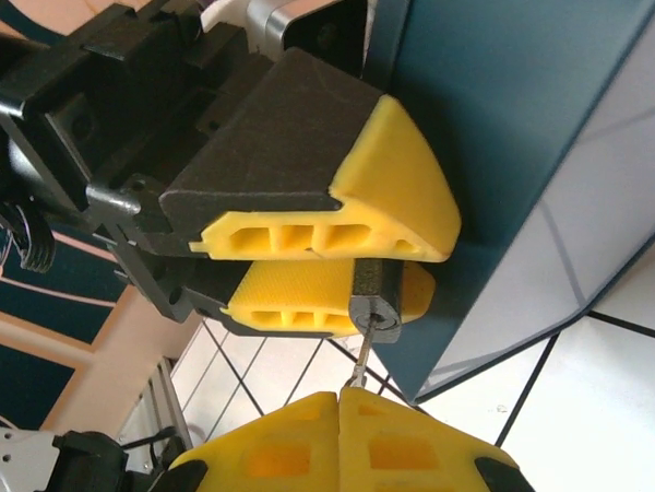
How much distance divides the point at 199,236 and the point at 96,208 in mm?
25

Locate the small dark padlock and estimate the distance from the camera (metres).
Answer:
[373, 299], 0.111 metres

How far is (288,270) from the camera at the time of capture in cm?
13.5

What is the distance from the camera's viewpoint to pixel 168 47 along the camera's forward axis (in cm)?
10.6

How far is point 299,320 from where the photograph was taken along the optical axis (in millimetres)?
139

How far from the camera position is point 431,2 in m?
0.102

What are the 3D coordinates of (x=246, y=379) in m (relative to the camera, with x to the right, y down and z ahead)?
(-0.091, 0.150, 0.480)

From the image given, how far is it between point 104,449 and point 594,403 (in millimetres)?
409

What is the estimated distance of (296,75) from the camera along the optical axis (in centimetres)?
10.9

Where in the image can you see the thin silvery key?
[362,359]

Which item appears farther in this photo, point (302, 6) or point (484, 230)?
point (302, 6)

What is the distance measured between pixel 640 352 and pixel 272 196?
0.211 metres

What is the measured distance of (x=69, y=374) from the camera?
66.3 cm

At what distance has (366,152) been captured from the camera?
9.4 centimetres

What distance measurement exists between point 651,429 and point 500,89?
18.3cm

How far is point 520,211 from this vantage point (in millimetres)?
105

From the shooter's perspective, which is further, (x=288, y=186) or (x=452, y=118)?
(x=452, y=118)

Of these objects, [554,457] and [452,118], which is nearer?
[452,118]

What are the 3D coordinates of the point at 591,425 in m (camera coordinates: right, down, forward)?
(0.129, 0.088, 0.208)
